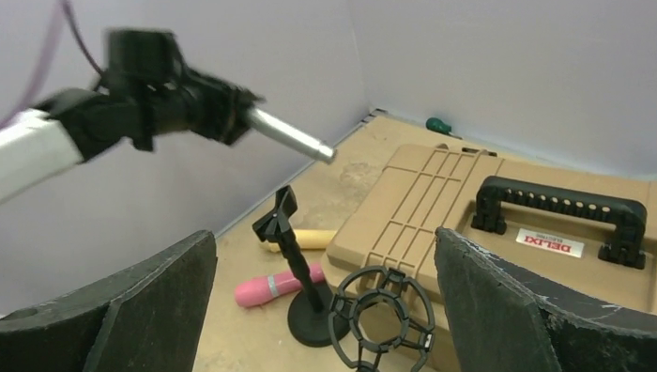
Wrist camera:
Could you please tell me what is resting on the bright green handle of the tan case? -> The case's handle is black, not green.
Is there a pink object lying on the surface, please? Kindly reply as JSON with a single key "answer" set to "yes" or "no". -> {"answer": "yes"}
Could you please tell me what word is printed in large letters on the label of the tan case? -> DELIXI
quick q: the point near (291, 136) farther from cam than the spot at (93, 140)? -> yes
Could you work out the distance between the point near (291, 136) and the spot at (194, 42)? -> 31.8 centimetres
